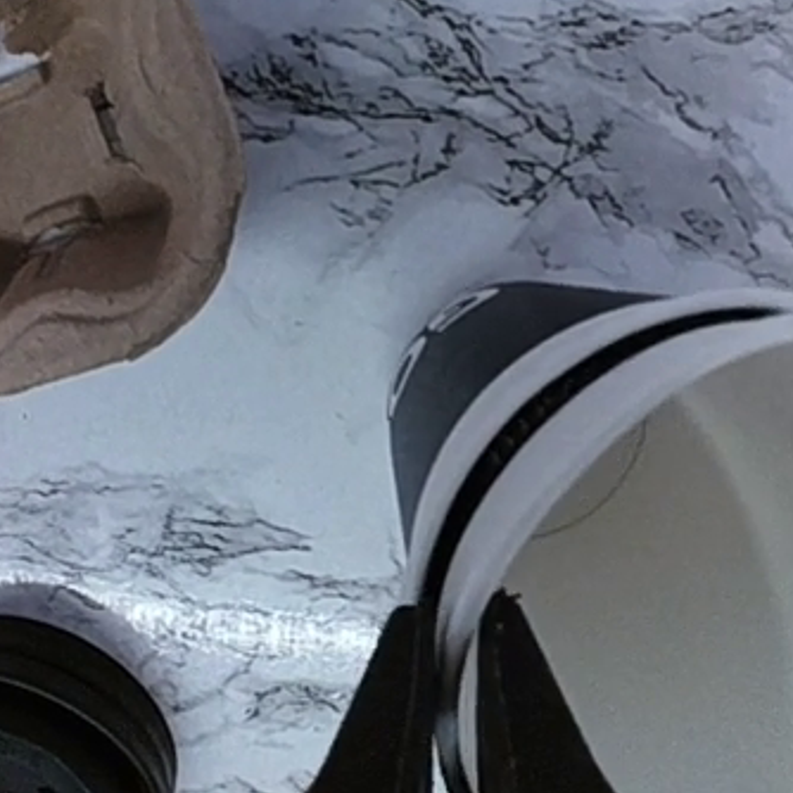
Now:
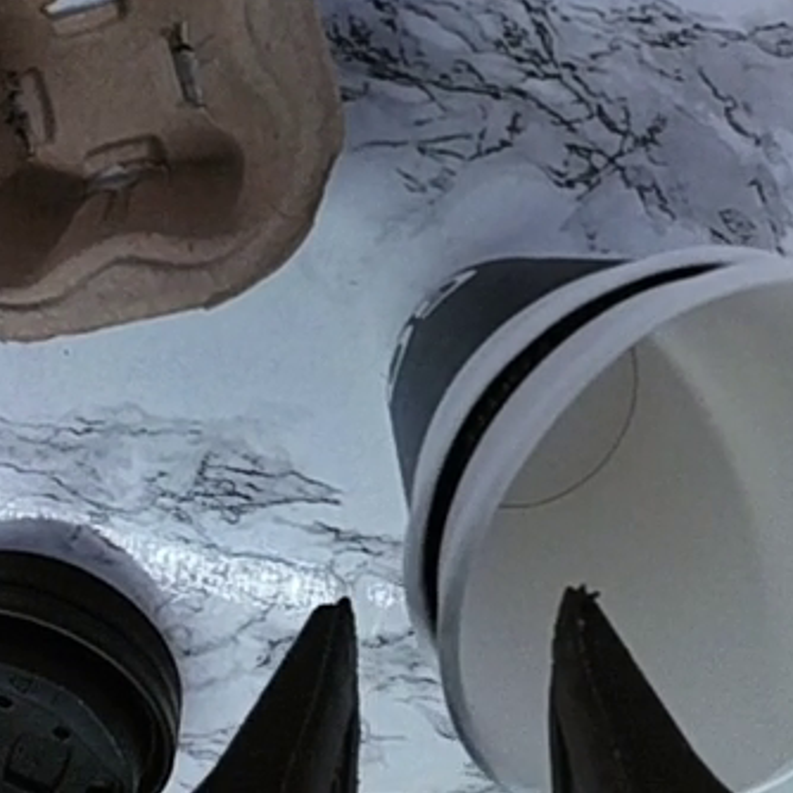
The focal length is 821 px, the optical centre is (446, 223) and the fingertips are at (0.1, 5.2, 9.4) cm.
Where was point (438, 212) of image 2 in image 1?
[378, 244]
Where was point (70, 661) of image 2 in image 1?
[49, 721]
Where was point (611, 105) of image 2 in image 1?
[550, 115]
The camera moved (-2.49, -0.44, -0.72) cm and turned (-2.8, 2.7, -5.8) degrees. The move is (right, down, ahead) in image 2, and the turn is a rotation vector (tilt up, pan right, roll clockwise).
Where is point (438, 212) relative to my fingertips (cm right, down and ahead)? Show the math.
In image 1: (378, 244)
Lens distortion: small
With the camera's turn undone = (378, 244) rotated by (2.8, -2.7, 5.8) degrees = (339, 195)
Shift in x = 339 − 438 = -99 px
Pixels from centre = 339 − 446 = -107 px
Depth = (focal length × move right − pixels from centre × move ahead) ÷ shift = (821 × (-2.49) − (-107) × (-0.72)) ÷ (-99) = (-2044.29 − 77.04) ÷ (-99) = -2121.33 ÷ (-99) = 21.4 cm
Right of the camera = (x − centre x) × depth ÷ focal length = (438 − 446) × 21.4 ÷ 821 = -0.2 cm
Down from the camera = (y − centre y) × depth ÷ focal length = (212 − 223) × 21.4 ÷ 821 = -0.3 cm
From the fingertips = (right, down, depth) − fingertips = (-0.2, -0.3, 21.4) − (0.1, 5.2, 9.4) = (-0.3, -5.5, 12.0) cm
Between the fingers? no
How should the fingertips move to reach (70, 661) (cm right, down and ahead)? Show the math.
In image 1: (49, 721)
Lens distortion: too large to triangulate
Depth ≈ 17.1 cm
Right of the camera ≈ -9.4 cm
Down from the camera ≈ 11.0 cm
From the fingertips = (right, down, depth) − fingertips = (-9.4, 11.0, 17.1) − (0.1, 5.2, 9.4) = (-9.5, 5.8, 7.7) cm
Between the fingers? no
